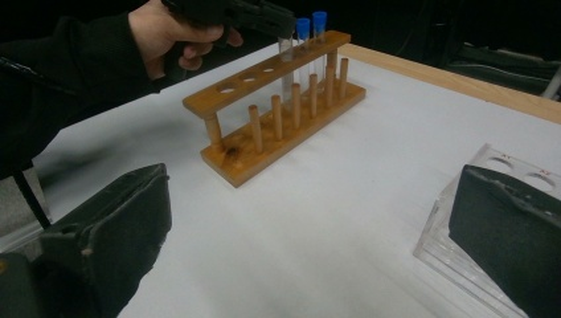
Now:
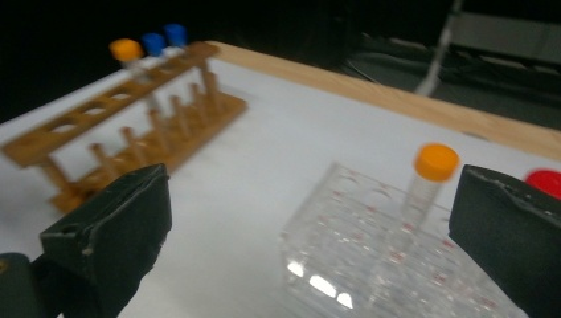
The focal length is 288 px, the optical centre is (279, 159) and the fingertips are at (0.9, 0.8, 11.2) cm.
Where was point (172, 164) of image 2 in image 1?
[300, 137]
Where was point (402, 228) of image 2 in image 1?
out of view
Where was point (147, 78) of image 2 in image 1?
[291, 58]
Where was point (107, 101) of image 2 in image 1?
[260, 73]
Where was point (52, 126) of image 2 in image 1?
[222, 88]
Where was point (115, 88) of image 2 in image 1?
[268, 63]
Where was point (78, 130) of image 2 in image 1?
[237, 94]
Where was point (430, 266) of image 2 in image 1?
out of view
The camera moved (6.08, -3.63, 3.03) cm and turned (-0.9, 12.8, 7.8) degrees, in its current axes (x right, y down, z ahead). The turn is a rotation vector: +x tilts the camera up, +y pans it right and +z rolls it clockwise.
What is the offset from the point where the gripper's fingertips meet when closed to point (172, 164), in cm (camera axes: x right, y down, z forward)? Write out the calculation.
Match in image 1: (300, 137)
Lens distortion: small
With the camera's turn undone = (300, 137) rotated by (0.9, -12.8, -7.8) degrees = (232, 134)
Shift in x = 232 - 172 = 60 px
Pixels from centre = 232 - 279 = -47 px
Depth = (focal length * move right - pixels from centre * move ahead) / shift = (288 * 6.08 - (-47) * 3.03) / 60 = (1751.04 - (-142.41)) / 60 = 1893.45 / 60 = 31.6 cm
Right of the camera = (x - centre x) * depth / focal length = (172 - 279) * 31.6 / 288 = -11.7 cm
Down from the camera = (y - centre y) * depth / focal length = (164 - 159) * 31.6 / 288 = 0.5 cm
Offset = (right, down, depth) - fingertips = (-11.7, 0.5, 31.6) - (0.9, 0.8, 11.2) = (-12.6, -0.3, 20.4) cm
Between the fingers? no
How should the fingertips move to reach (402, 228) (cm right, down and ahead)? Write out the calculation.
Match in image 1: out of view, so can't triangulate
Estimated depth: about 18.1 cm
Right of the camera = (x - centre x) * depth / focal length = (402 - 279) * 18.1 / 288 = 7.7 cm
Down from the camera = (y - centre y) * depth / focal length = (228 - 159) * 18.1 / 288 = 4.3 cm
Offset = (right, down, depth) - fingertips = (7.7, 4.3, 18.1) - (0.9, 0.8, 11.2) = (6.8, 3.5, 6.9) cm
Between the fingers? no
